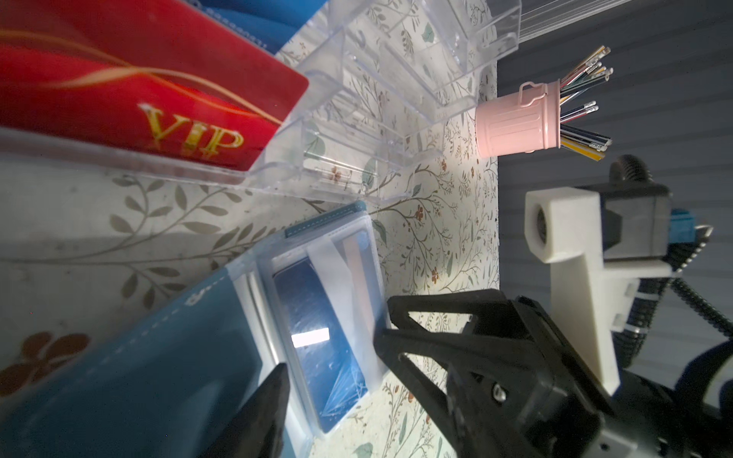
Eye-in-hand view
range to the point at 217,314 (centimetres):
9.5
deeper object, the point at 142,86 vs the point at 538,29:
point at 538,29
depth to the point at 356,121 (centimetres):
18.2
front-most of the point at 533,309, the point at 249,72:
point at 249,72
